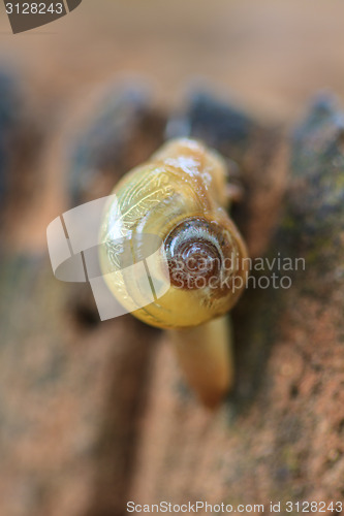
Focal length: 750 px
<question>Tell me how far into the scene the snail shell @ (183, 234) sits, measured from the camera. No need to be exact.</question>
<answer>5 centimeters.</answer>
<question>Next, the distance between the surface at (223, 395) and the surface at (211, 238). No need to be exact.</question>
<answer>2 centimeters.</answer>
<question>Estimate depth: the surface at (116, 280).
a: 2 centimeters
b: 5 centimeters
c: 3 centimeters</question>
<answer>b</answer>
<question>the depth at the surface at (223, 395)?
a: 6 centimeters
b: 13 centimeters</question>
<answer>a</answer>
<question>what depth is the surface at (290, 148) at
a: 3 centimeters
b: 6 centimeters</question>
<answer>b</answer>
